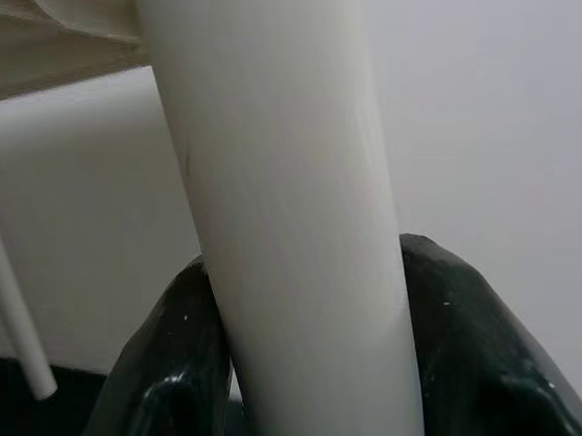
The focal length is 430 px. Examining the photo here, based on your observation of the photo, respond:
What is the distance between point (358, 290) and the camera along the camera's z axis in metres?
0.07

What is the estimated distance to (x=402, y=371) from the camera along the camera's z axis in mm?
70

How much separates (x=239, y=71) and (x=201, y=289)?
38 mm

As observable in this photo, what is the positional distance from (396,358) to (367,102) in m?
0.04

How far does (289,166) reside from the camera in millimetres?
63

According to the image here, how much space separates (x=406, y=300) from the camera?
0.07m

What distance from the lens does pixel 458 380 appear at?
6.2 centimetres

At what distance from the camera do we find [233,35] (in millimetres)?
60

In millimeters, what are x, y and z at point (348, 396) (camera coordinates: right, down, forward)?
(9, 28, 67)

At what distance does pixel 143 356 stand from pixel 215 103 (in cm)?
3.9

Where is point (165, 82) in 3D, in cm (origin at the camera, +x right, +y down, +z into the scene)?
(-2.0, -2.1, 6.6)

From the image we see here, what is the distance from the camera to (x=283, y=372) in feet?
0.22

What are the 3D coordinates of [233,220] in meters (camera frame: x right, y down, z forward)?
(-0.009, 0.000, 0.066)

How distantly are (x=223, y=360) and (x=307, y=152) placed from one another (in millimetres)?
38

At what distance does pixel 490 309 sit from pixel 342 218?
0.03 metres

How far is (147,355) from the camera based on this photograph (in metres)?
0.06

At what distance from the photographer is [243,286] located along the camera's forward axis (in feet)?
0.22
